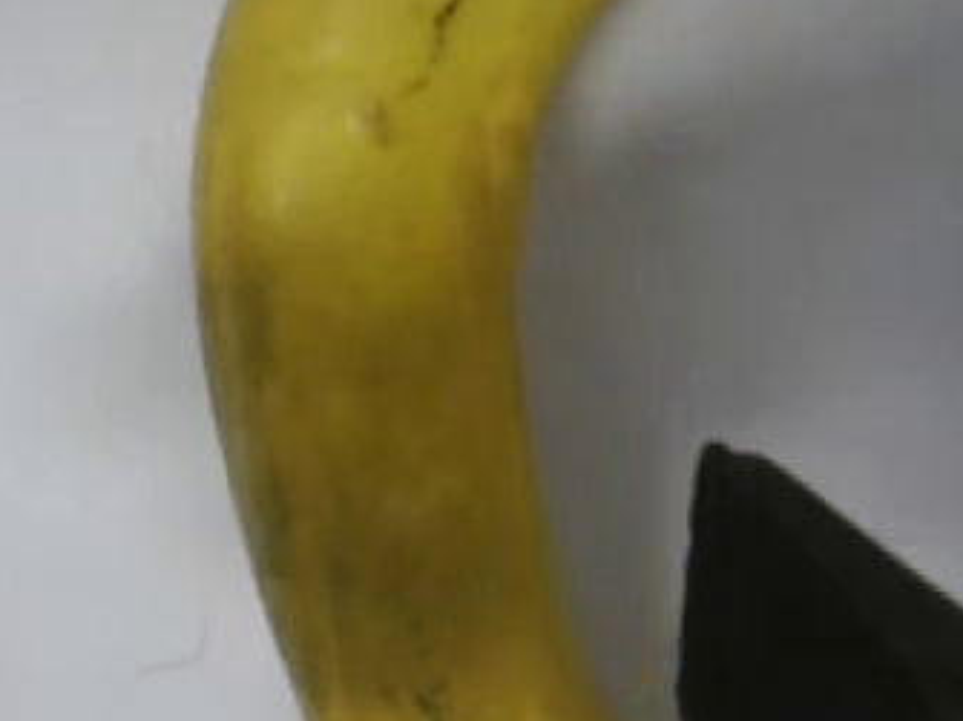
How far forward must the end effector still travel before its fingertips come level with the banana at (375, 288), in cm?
That'd be 1.8 centimetres.
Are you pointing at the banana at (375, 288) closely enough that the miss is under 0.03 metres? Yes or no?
Yes
